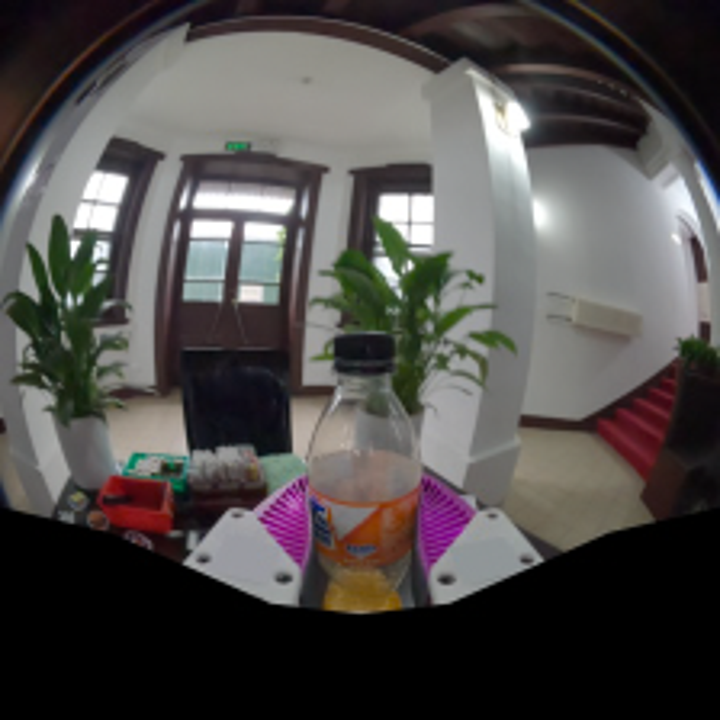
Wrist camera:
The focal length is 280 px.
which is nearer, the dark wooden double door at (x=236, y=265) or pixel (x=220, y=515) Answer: The nearer one is pixel (x=220, y=515).
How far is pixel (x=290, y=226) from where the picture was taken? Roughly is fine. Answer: 3.3 meters.
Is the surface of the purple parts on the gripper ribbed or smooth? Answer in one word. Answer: Ribbed
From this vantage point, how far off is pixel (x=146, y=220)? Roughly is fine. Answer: Approximately 2.3 meters.
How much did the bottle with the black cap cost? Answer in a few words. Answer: Can't tell from the photo
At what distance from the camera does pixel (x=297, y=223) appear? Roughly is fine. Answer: Somewhere near 3.3 meters.
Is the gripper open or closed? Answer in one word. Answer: Open
